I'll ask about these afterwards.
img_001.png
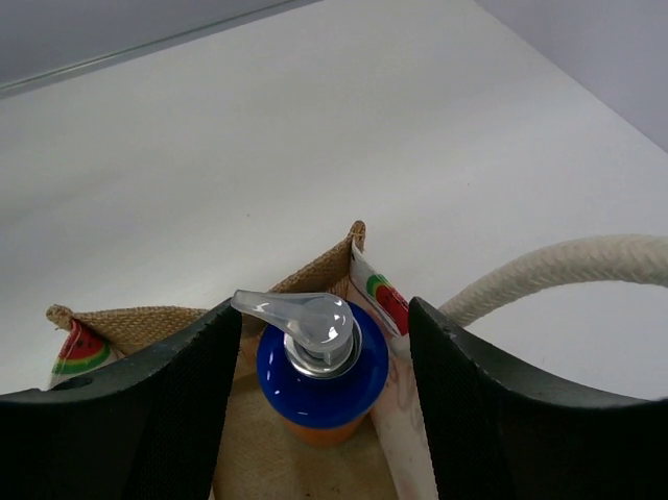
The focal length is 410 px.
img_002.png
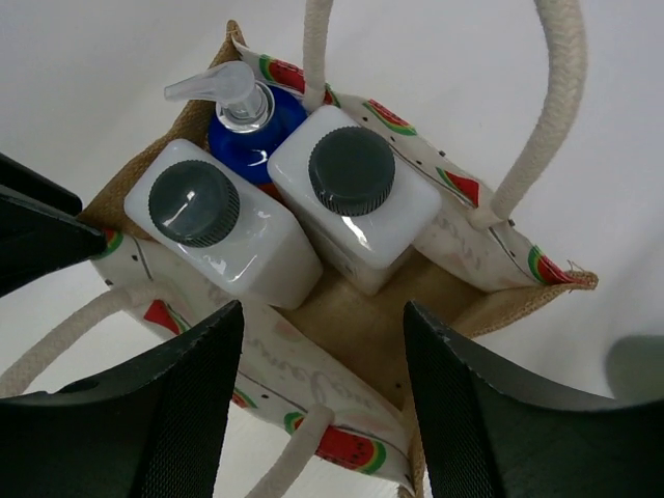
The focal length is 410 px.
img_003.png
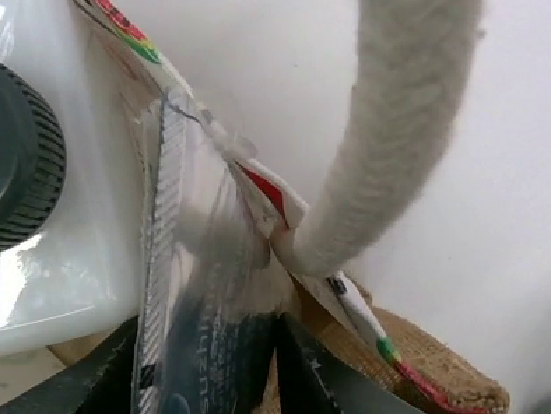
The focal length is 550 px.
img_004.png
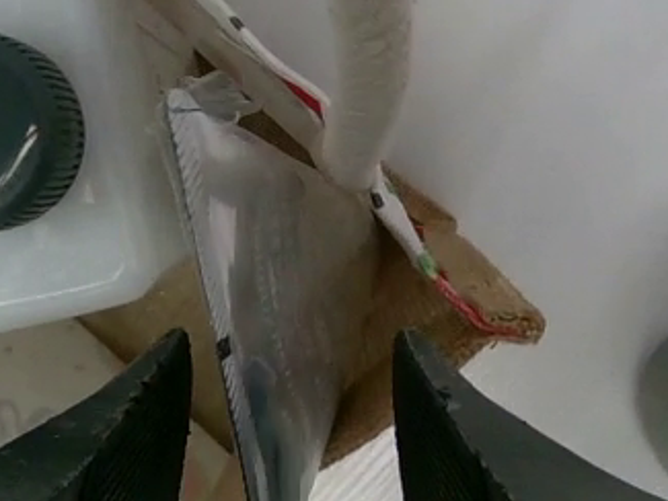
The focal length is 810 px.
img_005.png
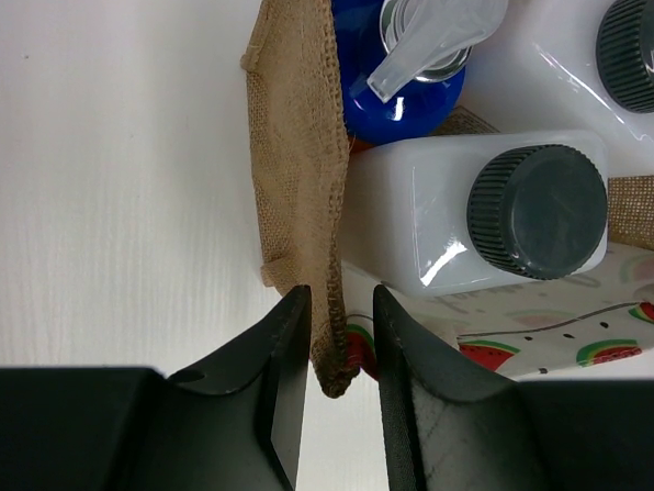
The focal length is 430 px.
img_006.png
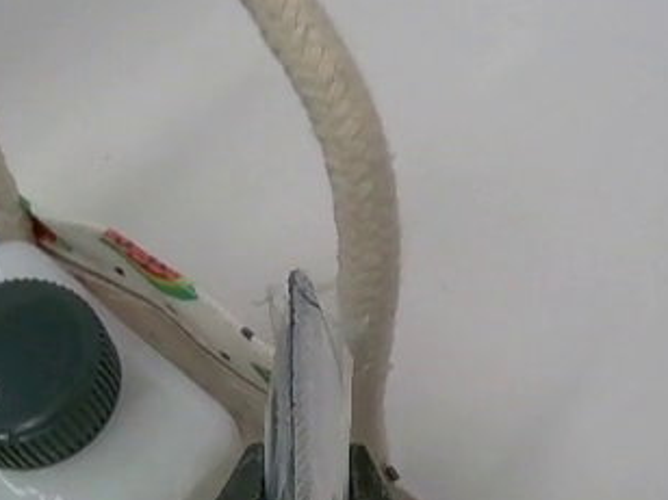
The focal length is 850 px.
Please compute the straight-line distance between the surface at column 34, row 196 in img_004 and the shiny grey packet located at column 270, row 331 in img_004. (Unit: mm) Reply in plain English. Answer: About 47 millimetres apart.
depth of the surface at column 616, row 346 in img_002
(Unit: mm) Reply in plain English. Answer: About 308 millimetres from the camera.
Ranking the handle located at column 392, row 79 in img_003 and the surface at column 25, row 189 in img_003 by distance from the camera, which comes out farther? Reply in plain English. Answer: The surface at column 25, row 189 in img_003 lies farther out.
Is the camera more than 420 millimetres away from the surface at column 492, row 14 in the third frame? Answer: No
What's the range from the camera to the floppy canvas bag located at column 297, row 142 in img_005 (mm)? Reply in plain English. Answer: Around 166 millimetres.
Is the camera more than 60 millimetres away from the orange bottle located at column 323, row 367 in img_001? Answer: Yes
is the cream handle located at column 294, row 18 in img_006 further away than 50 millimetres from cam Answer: Yes
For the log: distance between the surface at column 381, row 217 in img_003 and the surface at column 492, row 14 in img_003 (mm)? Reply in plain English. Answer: Straight line: 247 millimetres.
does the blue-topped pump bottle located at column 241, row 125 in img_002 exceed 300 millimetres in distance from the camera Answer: No
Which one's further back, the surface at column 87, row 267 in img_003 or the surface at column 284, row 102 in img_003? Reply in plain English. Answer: The surface at column 284, row 102 in img_003 is more distant.
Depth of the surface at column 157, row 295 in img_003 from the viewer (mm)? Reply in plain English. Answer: Somewhere near 80 millimetres.
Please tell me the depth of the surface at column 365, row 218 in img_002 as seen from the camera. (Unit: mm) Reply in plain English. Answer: 172 millimetres, roughly.
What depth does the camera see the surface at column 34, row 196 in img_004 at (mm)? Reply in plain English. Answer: I'd estimate 138 millimetres.
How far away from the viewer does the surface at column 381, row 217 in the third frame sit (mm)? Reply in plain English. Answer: Its depth is about 73 millimetres.
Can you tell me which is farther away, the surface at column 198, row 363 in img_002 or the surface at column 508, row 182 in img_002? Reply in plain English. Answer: the surface at column 508, row 182 in img_002
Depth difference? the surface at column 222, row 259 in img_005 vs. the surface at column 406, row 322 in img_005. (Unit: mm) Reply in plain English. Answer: That's about 157 millimetres.
